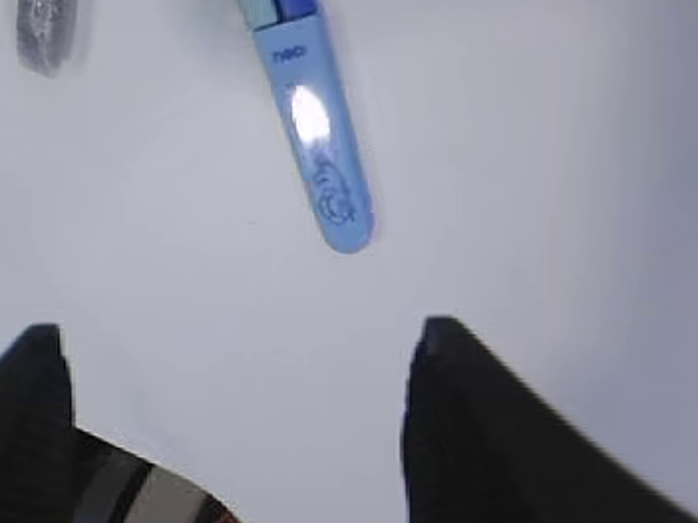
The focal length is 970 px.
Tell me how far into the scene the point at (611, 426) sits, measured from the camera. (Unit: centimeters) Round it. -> approximately 30 centimeters
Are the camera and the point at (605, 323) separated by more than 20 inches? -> nope
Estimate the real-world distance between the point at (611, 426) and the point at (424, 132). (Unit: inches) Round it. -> approximately 4 inches
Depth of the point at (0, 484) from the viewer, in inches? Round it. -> approximately 3 inches
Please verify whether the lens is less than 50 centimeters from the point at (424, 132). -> yep
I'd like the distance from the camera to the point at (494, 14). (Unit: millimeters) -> approximately 255 millimeters
